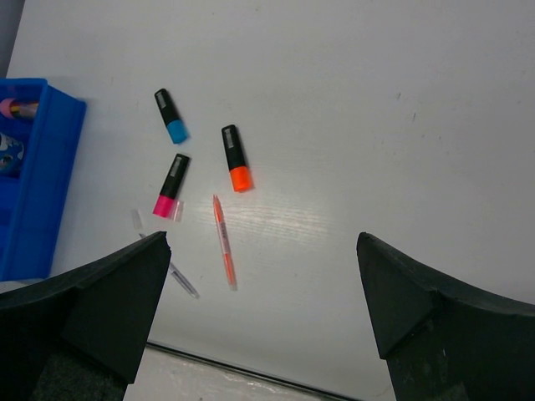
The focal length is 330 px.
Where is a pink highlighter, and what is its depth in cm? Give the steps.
Pixel: (168, 204)
Opposite edges: (163, 217), (184, 155)
Size in pixels = sqrt((184 - 163)^2 + (217 - 155)^2) = 65 px
Real size: about 10.3 cm
Depth = focal length * real size / size in pixels = 330 * 10.3 / 65 = 52.3 cm
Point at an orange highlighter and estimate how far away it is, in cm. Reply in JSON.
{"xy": [240, 175], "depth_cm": 48.3}
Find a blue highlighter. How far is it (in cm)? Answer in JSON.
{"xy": [175, 127], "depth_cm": 53.1}
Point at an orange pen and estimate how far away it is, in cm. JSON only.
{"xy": [218, 212], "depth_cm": 49.8}
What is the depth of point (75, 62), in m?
0.647
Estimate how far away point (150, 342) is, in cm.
50.3
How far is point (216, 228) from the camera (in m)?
0.498
